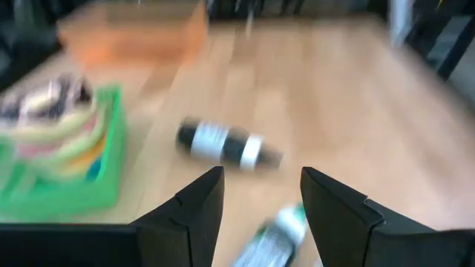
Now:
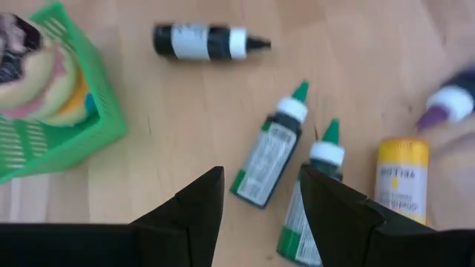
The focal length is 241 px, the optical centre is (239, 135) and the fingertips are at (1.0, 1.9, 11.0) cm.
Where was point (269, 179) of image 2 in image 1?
out of view
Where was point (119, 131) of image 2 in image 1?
[109, 199]
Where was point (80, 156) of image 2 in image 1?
[58, 211]
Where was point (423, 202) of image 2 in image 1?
out of view
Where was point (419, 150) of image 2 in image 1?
out of view
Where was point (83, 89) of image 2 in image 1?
[97, 152]
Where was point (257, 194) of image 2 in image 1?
out of view
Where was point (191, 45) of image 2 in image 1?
[210, 141]
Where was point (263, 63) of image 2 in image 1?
[267, 180]
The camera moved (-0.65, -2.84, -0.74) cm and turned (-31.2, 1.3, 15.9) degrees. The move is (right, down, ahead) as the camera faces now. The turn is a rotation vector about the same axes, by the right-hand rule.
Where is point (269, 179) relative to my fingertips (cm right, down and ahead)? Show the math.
Same point in image 1: out of view, so can't triangulate
Estimated depth ≈ 19.9 cm
Right of the camera = (x - centre x) × depth / focal length = (269 - 239) × 19.9 / 241 = 2.5 cm
Down from the camera = (y - centre y) × depth / focal length = (179 - 135) × 19.9 / 241 = 3.6 cm
Offset = (right, down, depth) - fingertips = (2.5, 3.6, 19.9) - (1.0, 1.9, 11.0) = (1.5, 1.7, 8.9) cm
Between the fingers? no
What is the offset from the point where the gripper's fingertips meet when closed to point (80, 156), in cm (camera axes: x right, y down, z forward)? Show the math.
Same point in image 1: (58, 211)
Lens distortion: small, but the parallax is too slight for a reliable depth
Estimated depth ≈ 24.3 cm
Right of the camera ≈ -16.2 cm
Down from the camera ≈ 2.1 cm
Offset = (right, down, depth) - fingertips = (-16.2, 2.1, 24.3) - (1.0, 1.9, 11.0) = (-17.2, 0.2, 13.3) cm
Between the fingers? no
